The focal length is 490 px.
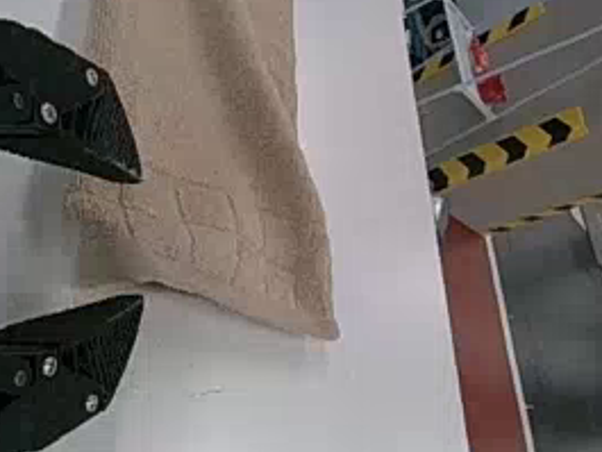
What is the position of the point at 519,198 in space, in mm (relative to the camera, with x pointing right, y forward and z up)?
(1148, 2561, 143)

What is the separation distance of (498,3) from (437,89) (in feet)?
1.613

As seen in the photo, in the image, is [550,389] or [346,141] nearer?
[346,141]

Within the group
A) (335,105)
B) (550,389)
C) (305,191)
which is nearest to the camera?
(305,191)

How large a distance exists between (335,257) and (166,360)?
0.511 ft

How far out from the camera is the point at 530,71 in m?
2.121

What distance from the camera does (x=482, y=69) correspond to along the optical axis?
212.2cm

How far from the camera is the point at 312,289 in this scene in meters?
0.297

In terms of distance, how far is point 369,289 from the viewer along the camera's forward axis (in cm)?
38.1

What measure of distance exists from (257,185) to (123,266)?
0.103 metres

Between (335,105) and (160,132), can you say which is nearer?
(160,132)

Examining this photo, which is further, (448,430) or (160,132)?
(448,430)

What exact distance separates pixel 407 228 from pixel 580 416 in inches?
149.94

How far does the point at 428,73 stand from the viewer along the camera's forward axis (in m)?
2.587

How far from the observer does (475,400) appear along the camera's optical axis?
2253 millimetres

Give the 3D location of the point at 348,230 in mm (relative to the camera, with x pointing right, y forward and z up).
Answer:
(38, 386, -4)

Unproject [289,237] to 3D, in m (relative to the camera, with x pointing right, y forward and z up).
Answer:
(-0.007, 0.301, -0.007)

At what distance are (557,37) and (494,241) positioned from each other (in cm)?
137.4

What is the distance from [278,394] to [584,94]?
7.100 feet

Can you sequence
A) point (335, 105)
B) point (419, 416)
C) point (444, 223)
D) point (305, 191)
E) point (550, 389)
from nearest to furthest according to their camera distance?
point (305, 191) < point (419, 416) < point (335, 105) < point (444, 223) < point (550, 389)

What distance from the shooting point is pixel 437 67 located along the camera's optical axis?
256.2 centimetres

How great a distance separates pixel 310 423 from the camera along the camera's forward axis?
29.1 cm

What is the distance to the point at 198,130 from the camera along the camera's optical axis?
286 mm
